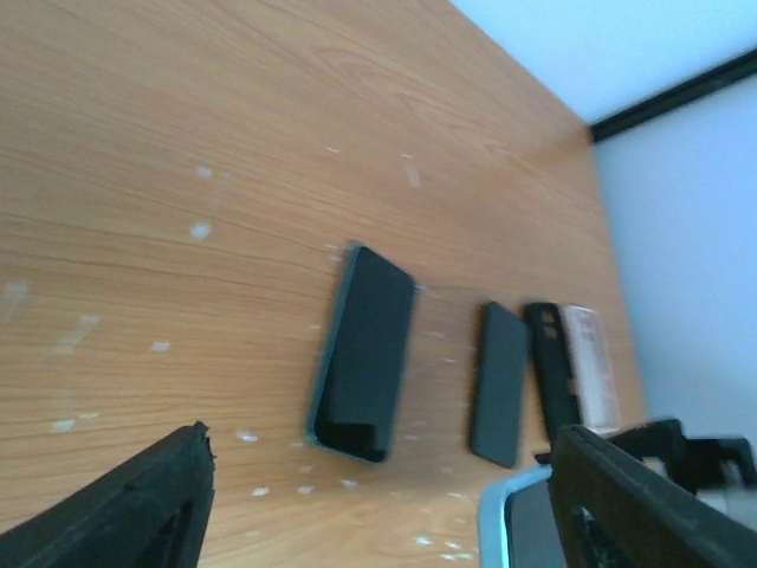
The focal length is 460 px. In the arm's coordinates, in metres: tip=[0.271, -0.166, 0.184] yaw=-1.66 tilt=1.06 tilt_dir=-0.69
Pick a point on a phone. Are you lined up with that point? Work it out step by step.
Phone: pixel (356, 395)
Spot straight below the gripper: (114, 458)
Offset right in the image ≈ 0.139 m
Offset up in the image ≈ 0.042 m
Image right, in the arm's axes = (cos(yaw), sin(yaw)) = (cos(-1.66), sin(-1.66)) = (-0.089, -0.996)
Image up, in the arm's axes = (-sin(yaw), cos(yaw)) = (0.996, -0.089)
Move = offset right × image right + offset up × image up = 0.139 × (-0.089, -0.996) + 0.042 × (0.996, -0.089) = (0.029, -0.142) m
New position = tip + move = (0.271, -0.166) + (0.029, -0.142) = (0.300, -0.308) m
Distance to move = √(0.029² + (-0.142)²) = 0.145 m
Lined up (within 0.02 m)? 0.145 ≥ 0.02, so no
